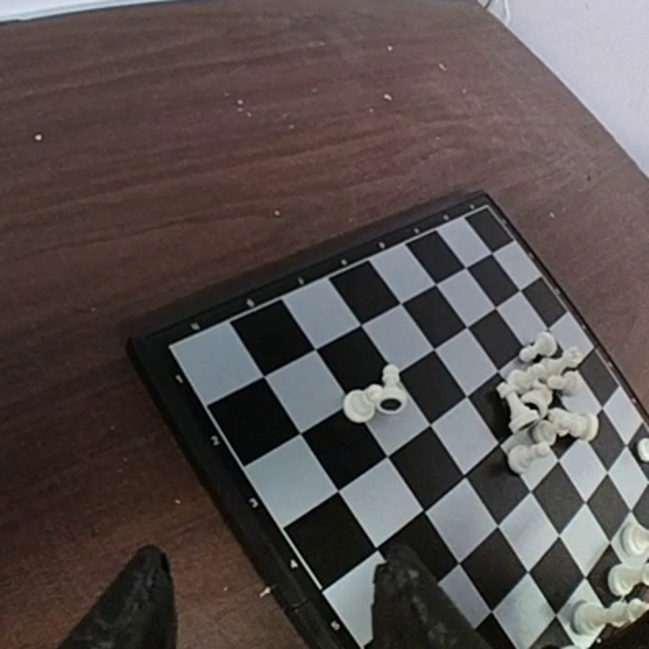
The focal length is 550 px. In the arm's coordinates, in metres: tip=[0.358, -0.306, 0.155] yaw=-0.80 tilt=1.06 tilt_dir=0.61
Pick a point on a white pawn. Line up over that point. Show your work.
White pawn: at (625, 579)
Going straight down, the gripper lands at: (177, 599)
Gap right in the image ≈ 0.241 m
Gap up in the image ≈ -0.006 m (as if seen from straight overhead; perspective puts the point's pixel above the landing spot)
Image right, in the arm's axes = (cos(yaw), sin(yaw)) = (cos(-0.80), sin(-0.80)) = (0.697, -0.717)
Image up, in the arm's axes = (-sin(yaw), cos(yaw)) = (0.717, 0.697)
Move = gap right * image right + gap up * image up = 0.241 * (0.697, -0.717) + (-0.006) * (0.717, 0.697) = (0.164, -0.177) m
Goal = tip + move = (0.358, -0.306) + (0.164, -0.177) = (0.522, -0.483) m
Length of the move = sqrt(0.164^2 + (-0.177)^2) = 0.241 m
Lined up already (within 0.02 m)? 0.241 >= 0.02, so no
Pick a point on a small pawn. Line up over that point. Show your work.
Small pawn: at (523, 455)
Going straight down, the gripper lands at: (177, 599)
Gap right in the image ≈ 0.176 m
Gap up in the image ≈ 0.071 m
Image right, in the arm's axes = (cos(yaw), sin(yaw)) = (cos(-0.80), sin(-0.80)) = (0.697, -0.717)
Image up, in the arm's axes = (-sin(yaw), cos(yaw)) = (0.717, 0.697)
Move = gap right * image right + gap up * image up = 0.176 * (0.697, -0.717) + 0.071 * (0.717, 0.697) = (0.174, -0.077) m
Goal = tip + move = (0.358, -0.306) + (0.174, -0.077) = (0.532, -0.383) m
Length of the move = sqrt(0.174^2 + (-0.077)^2) = 0.190 m
Lined up already (within 0.02 m)? 0.190 >= 0.02, so no
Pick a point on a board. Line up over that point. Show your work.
Board: at (436, 291)
Going straight down, the gripper lands at: (177, 599)
Gap right in the image ≈ 0.133 m
Gap up in the image ≈ 0.170 m
Image right, in the arm's axes = (cos(yaw), sin(yaw)) = (cos(-0.80), sin(-0.80)) = (0.697, -0.717)
Image up, in the arm's axes = (-sin(yaw), cos(yaw)) = (0.717, 0.697)
Move = gap right * image right + gap up * image up = 0.133 * (0.697, -0.717) + 0.170 * (0.717, 0.697) = (0.215, 0.023) m
Goal = tip + move = (0.358, -0.306) + (0.215, 0.023) = (0.573, -0.283) m
Length of the move = sqrt(0.215^2 + 0.023^2) = 0.216 m
Lined up already (within 0.02 m)? 0.216 >= 0.02, so no
